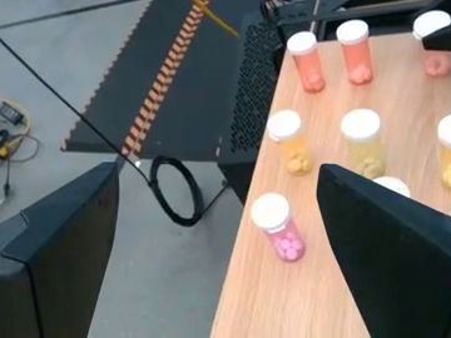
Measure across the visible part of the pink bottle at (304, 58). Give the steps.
Actual size ≈ 6.1 cm
Edge pixels: (299, 32), (311, 91)
Apparent size = √((311 - 299)² + (91 - 32)²) = 60 px
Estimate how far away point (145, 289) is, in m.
1.490
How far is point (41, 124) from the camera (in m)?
2.545
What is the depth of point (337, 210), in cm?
9.5
